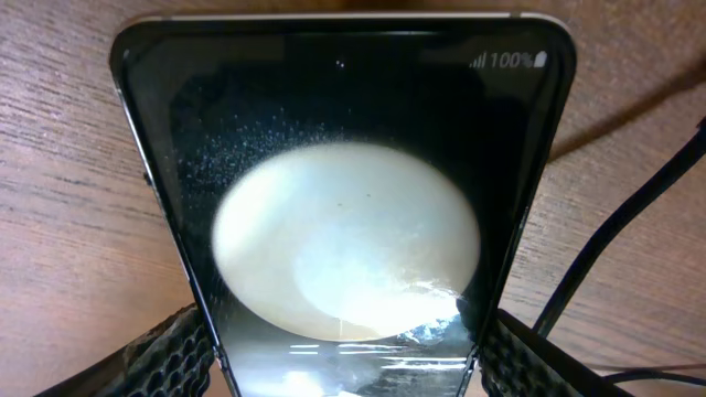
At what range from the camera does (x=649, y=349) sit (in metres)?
0.186

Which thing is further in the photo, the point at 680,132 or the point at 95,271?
the point at 95,271

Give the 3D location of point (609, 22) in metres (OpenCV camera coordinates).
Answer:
(0.061, -0.042, 0.085)

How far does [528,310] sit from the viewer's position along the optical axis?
0.163 meters

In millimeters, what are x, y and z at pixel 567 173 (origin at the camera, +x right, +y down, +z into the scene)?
(68, -8, 114)

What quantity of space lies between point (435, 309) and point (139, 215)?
0.106 m

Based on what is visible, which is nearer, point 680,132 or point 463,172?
point 463,172

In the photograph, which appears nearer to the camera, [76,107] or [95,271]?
[76,107]

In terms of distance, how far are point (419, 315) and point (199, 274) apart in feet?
0.168

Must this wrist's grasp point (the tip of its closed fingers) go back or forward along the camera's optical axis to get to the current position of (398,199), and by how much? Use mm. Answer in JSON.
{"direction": "back", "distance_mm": 25}

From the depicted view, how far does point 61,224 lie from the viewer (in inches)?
5.10

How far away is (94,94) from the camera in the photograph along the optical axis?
97 mm

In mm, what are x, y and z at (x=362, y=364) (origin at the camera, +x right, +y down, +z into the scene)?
(2, 43, 92)

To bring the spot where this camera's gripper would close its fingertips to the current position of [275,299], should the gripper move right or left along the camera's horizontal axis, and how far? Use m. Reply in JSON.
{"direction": "left", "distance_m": 0.017}

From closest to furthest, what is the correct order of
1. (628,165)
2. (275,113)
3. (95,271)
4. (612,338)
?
(275,113) < (628,165) < (95,271) < (612,338)

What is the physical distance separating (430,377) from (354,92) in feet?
0.253

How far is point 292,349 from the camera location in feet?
0.295

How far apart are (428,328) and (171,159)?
68 millimetres

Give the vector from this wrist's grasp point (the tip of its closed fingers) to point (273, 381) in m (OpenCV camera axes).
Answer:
(-0.021, 0.016, 0.002)

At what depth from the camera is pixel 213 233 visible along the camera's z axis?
7.4 centimetres

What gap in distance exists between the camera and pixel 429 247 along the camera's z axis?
0.075 meters

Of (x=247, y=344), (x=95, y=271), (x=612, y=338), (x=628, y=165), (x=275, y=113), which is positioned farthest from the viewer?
(x=612, y=338)

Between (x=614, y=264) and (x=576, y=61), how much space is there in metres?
0.095

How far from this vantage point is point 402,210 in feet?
0.234

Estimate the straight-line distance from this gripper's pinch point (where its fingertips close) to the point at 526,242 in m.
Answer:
0.078

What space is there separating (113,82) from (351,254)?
8.0 centimetres

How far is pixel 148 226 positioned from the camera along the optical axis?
13.0 cm
